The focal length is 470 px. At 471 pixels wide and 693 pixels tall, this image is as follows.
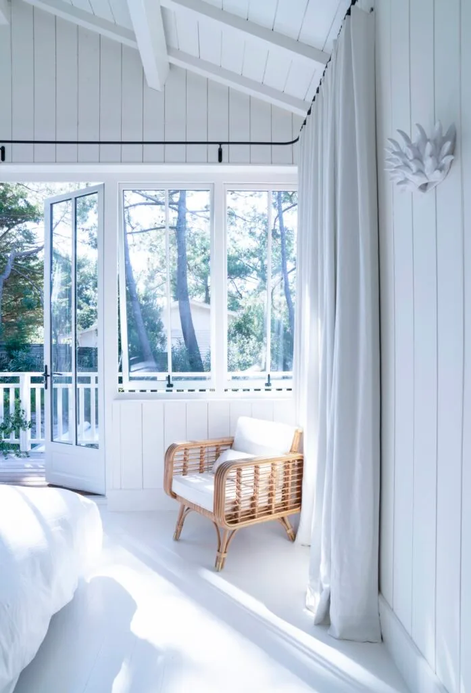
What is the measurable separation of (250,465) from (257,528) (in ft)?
2.48

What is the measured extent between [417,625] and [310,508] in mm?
1116

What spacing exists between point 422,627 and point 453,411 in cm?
78

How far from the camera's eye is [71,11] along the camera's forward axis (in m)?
3.14

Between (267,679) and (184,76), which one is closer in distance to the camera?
(267,679)

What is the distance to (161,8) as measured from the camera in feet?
9.18

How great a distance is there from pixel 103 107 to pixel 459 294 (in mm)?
2958

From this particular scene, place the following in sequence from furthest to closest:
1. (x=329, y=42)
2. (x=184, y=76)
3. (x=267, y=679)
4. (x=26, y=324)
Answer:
(x=26, y=324) → (x=184, y=76) → (x=329, y=42) → (x=267, y=679)

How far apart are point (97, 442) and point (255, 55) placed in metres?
2.86

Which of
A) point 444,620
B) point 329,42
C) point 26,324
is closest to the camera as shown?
point 444,620

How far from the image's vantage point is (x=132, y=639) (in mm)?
1868

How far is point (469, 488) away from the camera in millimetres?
1238

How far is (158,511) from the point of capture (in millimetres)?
3322

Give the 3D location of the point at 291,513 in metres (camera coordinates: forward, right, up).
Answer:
(2.77, 0.33, -0.99)

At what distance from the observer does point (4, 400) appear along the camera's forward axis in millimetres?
5090

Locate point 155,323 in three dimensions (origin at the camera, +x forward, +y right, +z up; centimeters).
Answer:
(346, -59, 17)

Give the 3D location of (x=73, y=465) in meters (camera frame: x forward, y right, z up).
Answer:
(3.61, -1.26, -0.92)

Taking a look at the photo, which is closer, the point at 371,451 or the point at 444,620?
the point at 444,620

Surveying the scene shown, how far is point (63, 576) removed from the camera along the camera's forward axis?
180 cm

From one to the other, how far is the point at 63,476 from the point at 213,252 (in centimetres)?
209

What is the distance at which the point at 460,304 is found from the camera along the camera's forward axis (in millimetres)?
1279

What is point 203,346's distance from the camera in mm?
3488

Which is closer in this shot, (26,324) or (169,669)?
(169,669)
